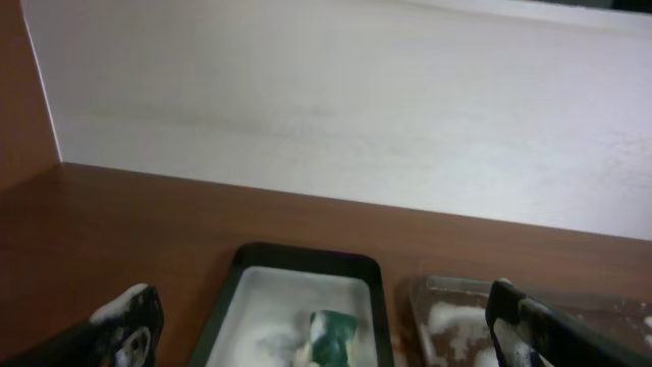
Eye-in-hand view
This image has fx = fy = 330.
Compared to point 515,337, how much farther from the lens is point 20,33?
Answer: 18.8 inches
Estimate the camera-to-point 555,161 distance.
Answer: 24.0 inches
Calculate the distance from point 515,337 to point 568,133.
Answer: 25.5 inches
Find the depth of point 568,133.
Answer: 23.0 inches
